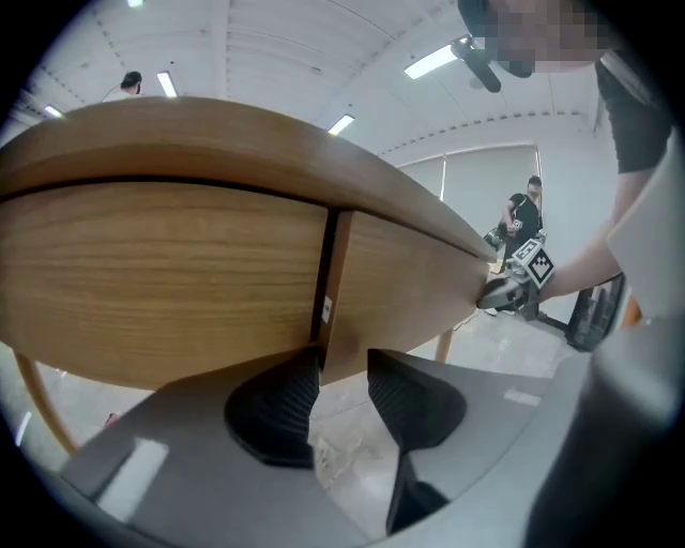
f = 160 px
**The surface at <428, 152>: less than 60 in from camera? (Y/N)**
N

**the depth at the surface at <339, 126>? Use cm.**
Roughly 242.4 cm from the viewpoint.

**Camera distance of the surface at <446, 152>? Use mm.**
I'd estimate 2487 mm.

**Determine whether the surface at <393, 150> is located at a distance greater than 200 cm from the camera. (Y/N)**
Y

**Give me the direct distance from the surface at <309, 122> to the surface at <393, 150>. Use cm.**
About 210.3 cm.

